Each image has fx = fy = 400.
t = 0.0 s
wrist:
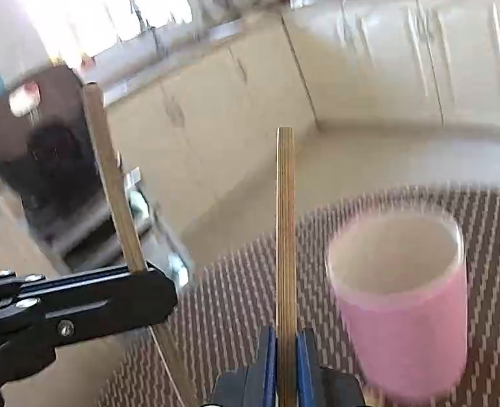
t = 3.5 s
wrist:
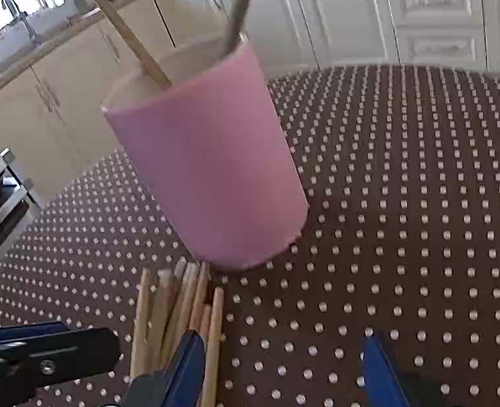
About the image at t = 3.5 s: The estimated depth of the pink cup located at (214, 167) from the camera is 181 millimetres.
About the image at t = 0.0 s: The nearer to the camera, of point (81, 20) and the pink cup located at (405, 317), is the pink cup located at (405, 317).
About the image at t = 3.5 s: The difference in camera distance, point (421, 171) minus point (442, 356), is 80 millimetres.
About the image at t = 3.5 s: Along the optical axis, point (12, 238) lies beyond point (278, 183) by 573 millimetres.
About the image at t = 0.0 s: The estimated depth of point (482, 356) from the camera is 219 millimetres.
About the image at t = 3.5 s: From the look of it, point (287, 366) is 165 millimetres from the camera.
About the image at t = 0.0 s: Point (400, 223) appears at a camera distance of 222 millimetres.
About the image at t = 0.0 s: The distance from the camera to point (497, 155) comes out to 1339 millimetres.
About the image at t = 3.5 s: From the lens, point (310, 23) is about 1533 millimetres away.
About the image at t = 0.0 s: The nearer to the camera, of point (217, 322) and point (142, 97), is point (217, 322).
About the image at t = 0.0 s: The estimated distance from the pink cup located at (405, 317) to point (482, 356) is 92 millimetres.
